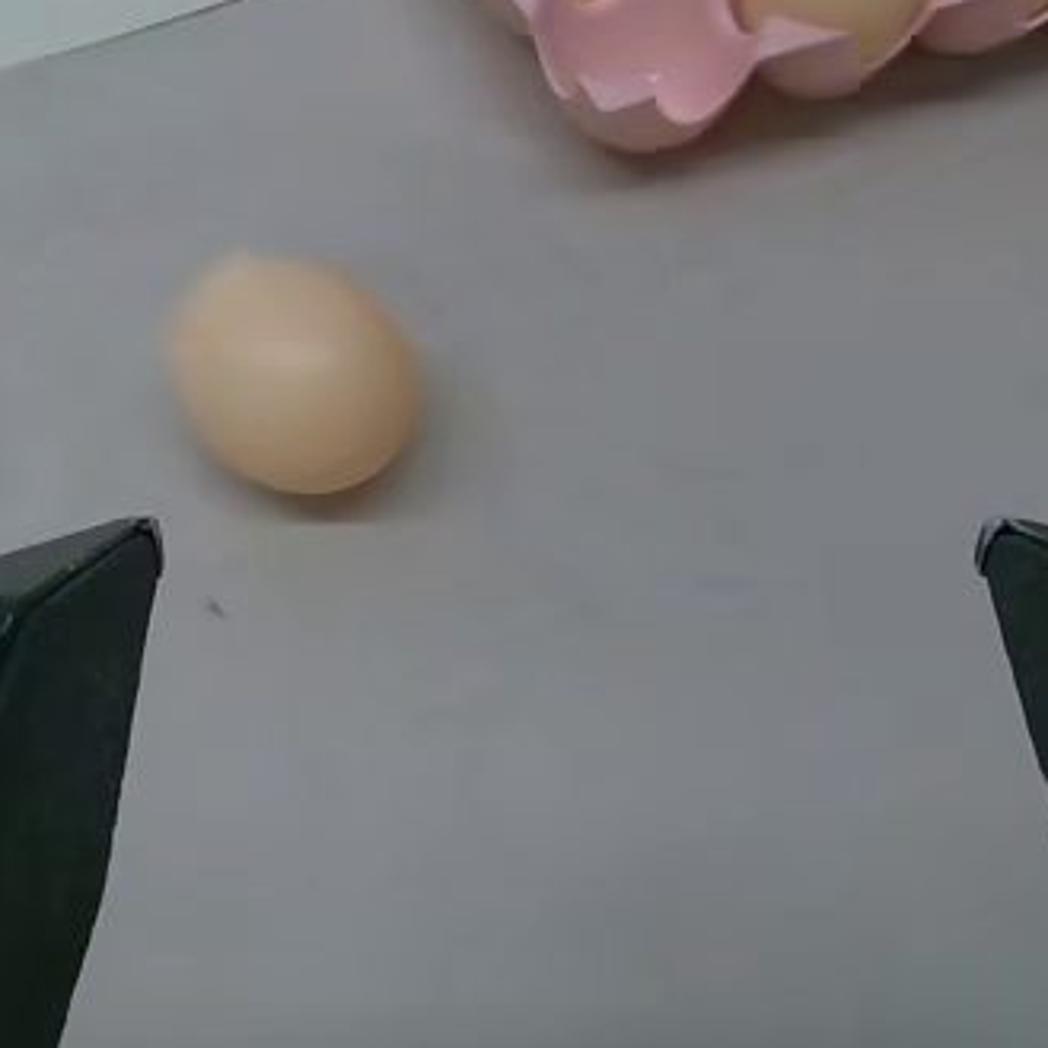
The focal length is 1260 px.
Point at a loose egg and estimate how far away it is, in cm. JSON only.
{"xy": [288, 377], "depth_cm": 21.0}
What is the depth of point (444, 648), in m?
0.204
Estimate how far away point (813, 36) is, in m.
0.273
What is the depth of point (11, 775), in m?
0.070
